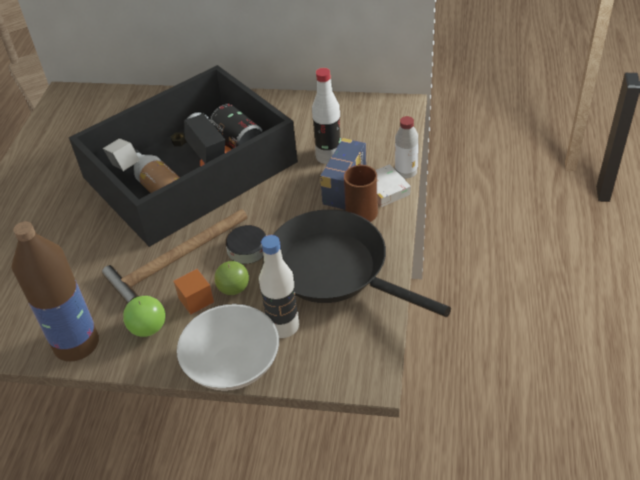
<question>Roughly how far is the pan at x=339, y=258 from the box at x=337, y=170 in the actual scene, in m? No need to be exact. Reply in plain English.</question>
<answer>The vector from the pan at x=339, y=258 to the box at x=337, y=170 has a length of 0.2 m.</answer>
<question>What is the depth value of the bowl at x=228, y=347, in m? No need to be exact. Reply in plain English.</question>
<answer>The bowl at x=228, y=347 lies at roughly 1.5 m from the camera.</answer>
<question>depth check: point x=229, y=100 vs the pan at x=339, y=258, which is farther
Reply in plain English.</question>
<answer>As for point x=229, y=100 and the pan at x=339, y=258, the farther away is point x=229, y=100.</answer>
